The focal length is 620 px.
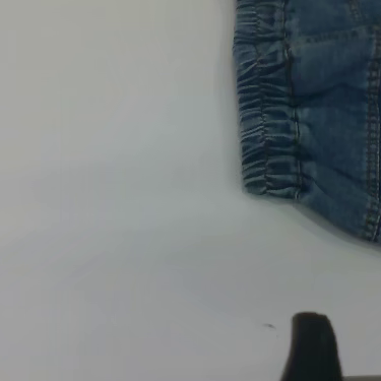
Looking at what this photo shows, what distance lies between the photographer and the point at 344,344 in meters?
0.412

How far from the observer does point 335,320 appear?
1.386 feet

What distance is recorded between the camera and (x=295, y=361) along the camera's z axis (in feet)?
0.339

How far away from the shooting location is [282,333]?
0.425 m
